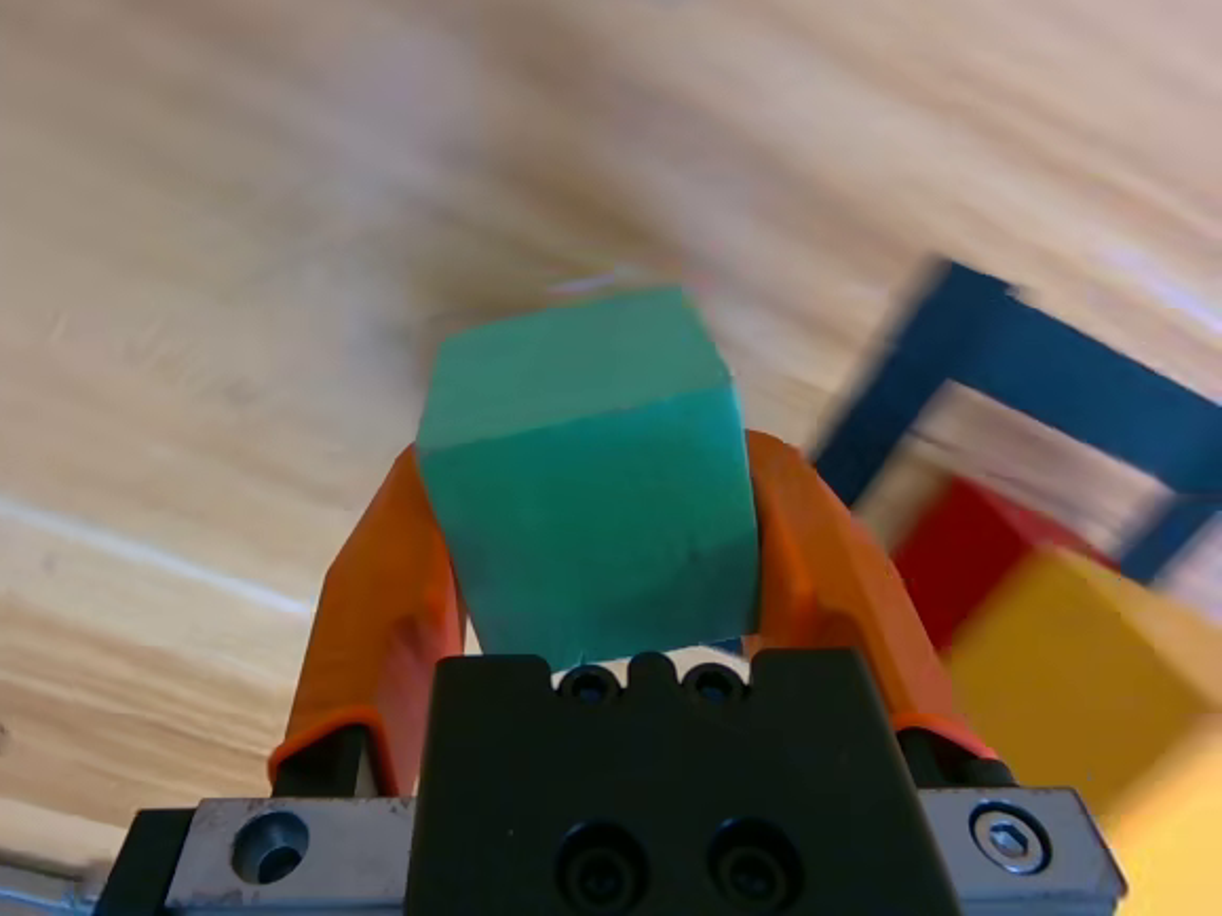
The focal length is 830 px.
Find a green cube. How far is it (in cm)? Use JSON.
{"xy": [581, 450], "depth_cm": 10.7}
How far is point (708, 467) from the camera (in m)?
0.109
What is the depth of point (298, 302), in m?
0.159
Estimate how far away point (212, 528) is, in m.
0.180
